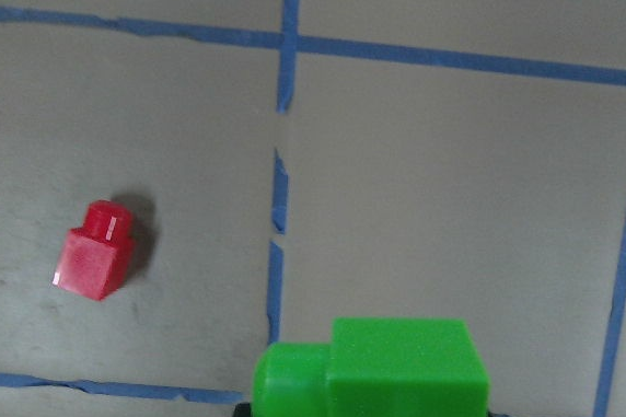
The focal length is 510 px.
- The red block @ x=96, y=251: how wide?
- 40 mm
